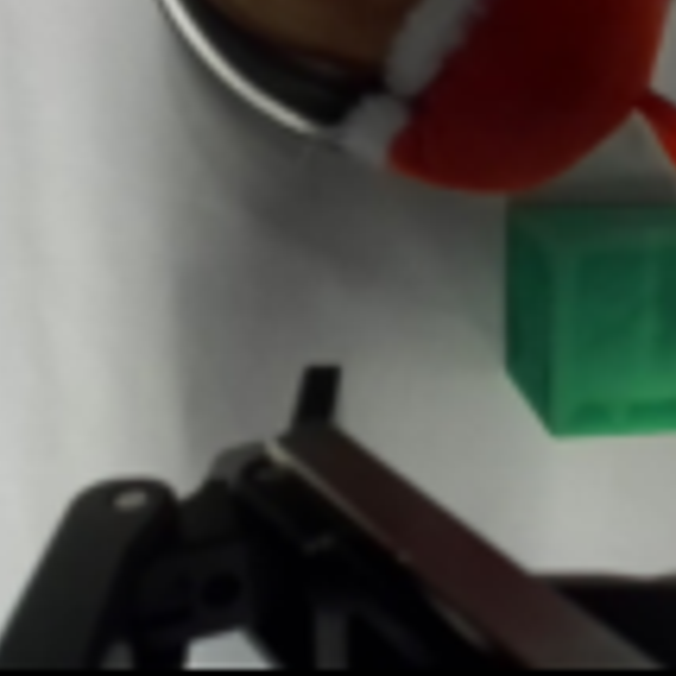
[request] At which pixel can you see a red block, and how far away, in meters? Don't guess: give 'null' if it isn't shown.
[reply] null
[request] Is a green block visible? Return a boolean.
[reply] true
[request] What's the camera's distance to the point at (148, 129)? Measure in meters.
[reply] about 0.220 metres
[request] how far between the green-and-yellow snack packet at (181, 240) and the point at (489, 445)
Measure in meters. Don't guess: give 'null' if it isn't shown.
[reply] null
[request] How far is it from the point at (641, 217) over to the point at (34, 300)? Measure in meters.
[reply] about 0.178 metres
